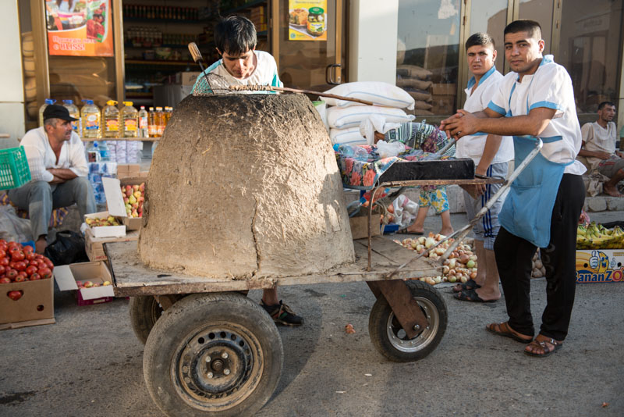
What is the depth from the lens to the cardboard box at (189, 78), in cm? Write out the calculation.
Opposite edges: (175, 74), (199, 75)
Real size across the line of sight ≈ 33.6 cm
Size in the image = √((199 − 175)² + (75 − 74)²) = 24 px
Focal length ≈ 580 px
Depth = focal length × real size / size in the image = 580 × 33.6 / 24 = 812.0 cm
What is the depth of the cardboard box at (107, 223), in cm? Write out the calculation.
Opposite edges: (84, 227), (125, 225)
Real size across the line of sight ≈ 33.0 cm
Size in the image = √((125 − 84)² + (227 − 225)²) = 41 px
Depth = focal length × real size / size in the image = 580 × 33.0 / 41 = 466.8 cm
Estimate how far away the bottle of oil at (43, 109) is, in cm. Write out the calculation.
Opposite edges: (53, 99), (39, 126)
Real size across the line of sight ≈ 35.3 cm
Size in the image = √((53 − 39)² + (126 − 99)²) = 30 px
Depth = focal length × real size / size in the image = 580 × 35.3 / 30 = 682.5 cm
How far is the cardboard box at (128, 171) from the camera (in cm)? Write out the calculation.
Opposite edges: (116, 172), (140, 170)
Real size across the line of sight ≈ 26.3 cm
Size in the image = √((140 − 116)² + (172 − 170)²) = 24 px
Depth = focal length × real size / size in the image = 580 × 26.3 / 24 = 635.6 cm
